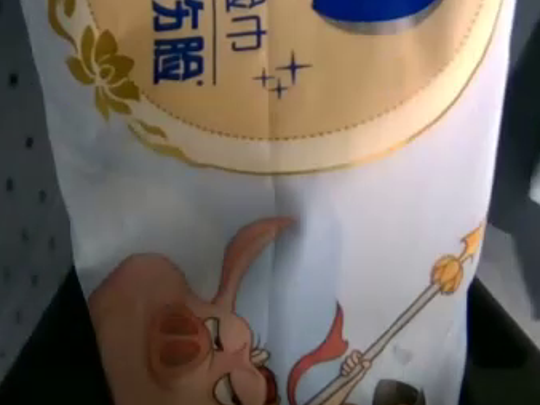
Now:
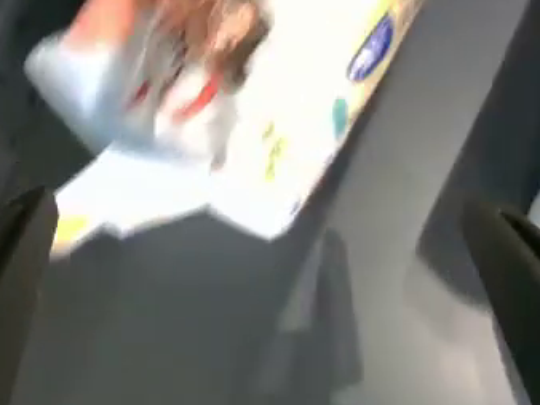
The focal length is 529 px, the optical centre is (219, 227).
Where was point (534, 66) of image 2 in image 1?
out of view
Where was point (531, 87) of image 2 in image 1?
out of view
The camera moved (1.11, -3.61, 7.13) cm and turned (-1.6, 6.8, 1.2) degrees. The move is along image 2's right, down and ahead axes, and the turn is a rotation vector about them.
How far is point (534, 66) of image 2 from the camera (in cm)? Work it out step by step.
In image 1: out of view, so can't triangulate
Depth ≈ 21.4 cm
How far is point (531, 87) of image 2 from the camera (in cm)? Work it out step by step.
In image 1: out of view, so can't triangulate
Depth ≈ 21.4 cm
